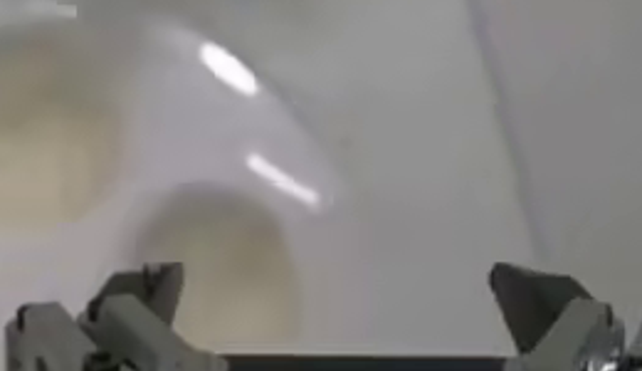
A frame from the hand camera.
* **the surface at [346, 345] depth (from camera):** 15.4 inches.
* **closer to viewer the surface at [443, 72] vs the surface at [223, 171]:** The surface at [223, 171].
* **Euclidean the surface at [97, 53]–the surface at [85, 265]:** 3.6 inches.
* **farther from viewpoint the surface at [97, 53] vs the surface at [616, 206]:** The surface at [616, 206].
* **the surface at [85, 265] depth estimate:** 13.5 inches.
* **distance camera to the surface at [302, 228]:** 15.2 inches.
